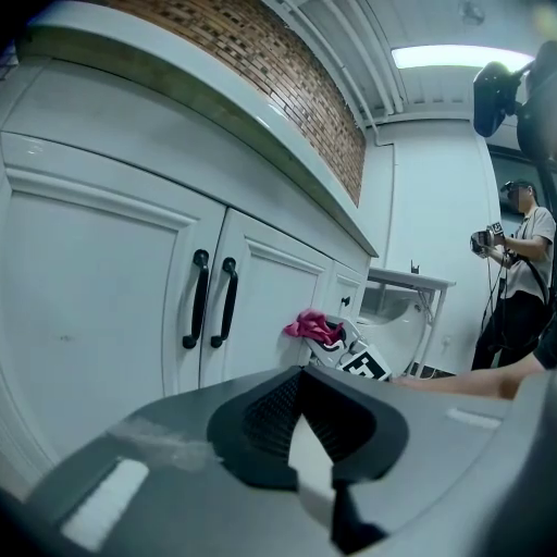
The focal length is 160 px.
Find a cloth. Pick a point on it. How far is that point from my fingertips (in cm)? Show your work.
Where the fingertips would meet: at (307, 356), depth ≈ 11.0 cm
Cloth: at (311, 324), depth ≈ 31.8 cm
Ahead = object depth − fingertip depth = 31.8 − 11.0 = 20.8 cm
Right of the fingertips ≈ 2.2 cm
Down from the fingertips ≈ 3.2 cm
Total distance = √(ahead² + right² + down²) = √(20.8² + 2.2² + 3.2²) = 21.2 cm
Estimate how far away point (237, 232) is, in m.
0.20
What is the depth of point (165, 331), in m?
0.16
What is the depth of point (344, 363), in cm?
25.4
